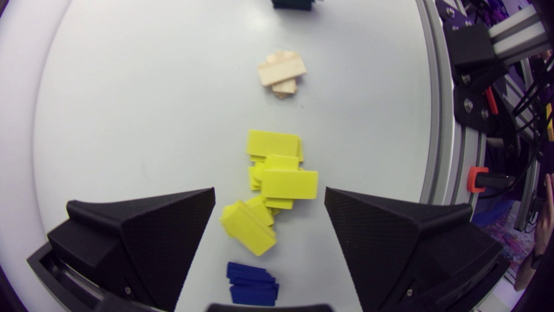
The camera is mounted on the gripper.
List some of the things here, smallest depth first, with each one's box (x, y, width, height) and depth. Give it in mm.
- yellow rectangular block: [220, 202, 56, 54], 140 mm
- blue rectangular block: [230, 286, 46, 20], 141 mm
- yellow rectangular block: [261, 169, 57, 30], 147 mm
- yellow rectangular block: [245, 196, 29, 30], 149 mm
- yellow rectangular block: [265, 198, 28, 11], 150 mm
- yellow rectangular block: [262, 155, 37, 16], 153 mm
- blue rectangular block: [230, 276, 45, 9], 154 mm
- yellow rectangular block: [258, 54, 49, 32], 160 mm
- yellow rectangular block: [246, 130, 54, 27], 162 mm
- light wooden block: [272, 78, 25, 16], 165 mm
- yellow rectangular block: [248, 166, 13, 24], 169 mm

